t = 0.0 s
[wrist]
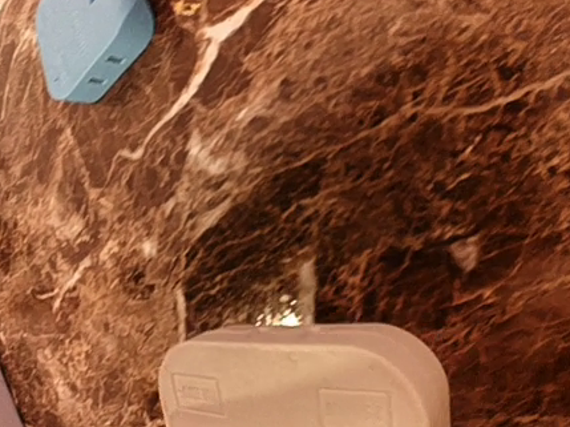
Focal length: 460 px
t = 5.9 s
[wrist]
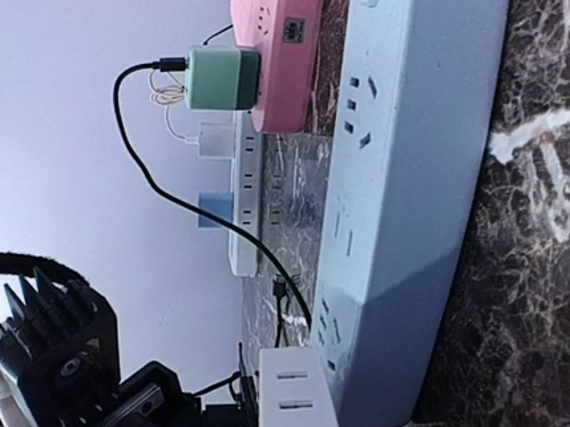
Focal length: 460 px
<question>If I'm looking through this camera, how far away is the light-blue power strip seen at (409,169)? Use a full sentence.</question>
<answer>In camera coordinates, the light-blue power strip seen at (409,169) has a depth of 0.099 m.</answer>
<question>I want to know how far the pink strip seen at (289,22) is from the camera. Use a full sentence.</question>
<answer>The distance between the lens and the pink strip seen at (289,22) is 0.259 m.</answer>
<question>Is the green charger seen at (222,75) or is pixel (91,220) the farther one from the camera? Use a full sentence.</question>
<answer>Comparing pixel (91,220) and the green charger seen at (222,75), the more distant object is pixel (91,220).</answer>
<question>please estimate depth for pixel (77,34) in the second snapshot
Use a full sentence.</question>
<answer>Pixel (77,34) in the second snapshot sits 0.718 m from the camera.</answer>
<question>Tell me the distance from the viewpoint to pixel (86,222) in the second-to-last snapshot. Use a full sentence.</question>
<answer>Pixel (86,222) in the second-to-last snapshot is at a depth of 0.185 m.</answer>
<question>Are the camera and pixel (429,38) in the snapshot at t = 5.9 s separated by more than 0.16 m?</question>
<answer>Nope</answer>
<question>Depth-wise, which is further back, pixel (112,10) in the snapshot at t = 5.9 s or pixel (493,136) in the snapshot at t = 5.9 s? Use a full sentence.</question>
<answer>Comparing pixel (112,10) in the snapshot at t = 5.9 s with pixel (493,136) in the snapshot at t = 5.9 s, the object at greater depth is pixel (112,10) in the snapshot at t = 5.9 s.</answer>
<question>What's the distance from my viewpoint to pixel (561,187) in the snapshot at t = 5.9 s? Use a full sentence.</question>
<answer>Pixel (561,187) in the snapshot at t = 5.9 s sits 0.078 m from the camera.</answer>
